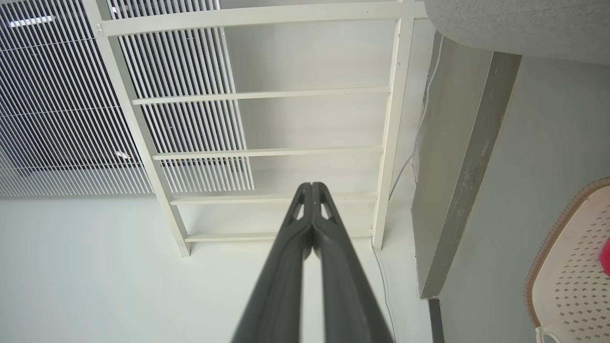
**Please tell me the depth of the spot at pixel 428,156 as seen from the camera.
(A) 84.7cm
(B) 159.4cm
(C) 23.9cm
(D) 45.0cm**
(A) 84.7cm

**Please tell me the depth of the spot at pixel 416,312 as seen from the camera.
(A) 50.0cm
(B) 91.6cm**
(B) 91.6cm

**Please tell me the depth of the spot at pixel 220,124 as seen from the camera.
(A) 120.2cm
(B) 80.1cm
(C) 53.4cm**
(B) 80.1cm

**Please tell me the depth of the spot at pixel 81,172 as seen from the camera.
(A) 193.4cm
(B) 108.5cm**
(B) 108.5cm

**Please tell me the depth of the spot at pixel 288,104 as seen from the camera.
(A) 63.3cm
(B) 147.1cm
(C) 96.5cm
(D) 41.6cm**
(C) 96.5cm

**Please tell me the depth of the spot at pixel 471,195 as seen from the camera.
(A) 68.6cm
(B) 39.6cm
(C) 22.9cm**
(A) 68.6cm

